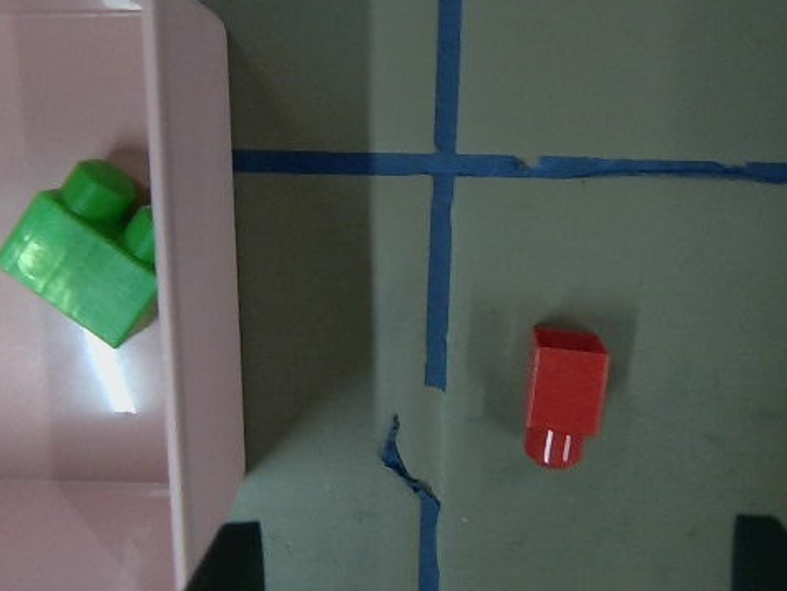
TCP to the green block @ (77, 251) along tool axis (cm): 15.9
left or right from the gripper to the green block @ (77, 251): left
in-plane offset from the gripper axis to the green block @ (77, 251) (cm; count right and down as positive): [-16.0, -4.7]
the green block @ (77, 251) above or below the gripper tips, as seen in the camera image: above
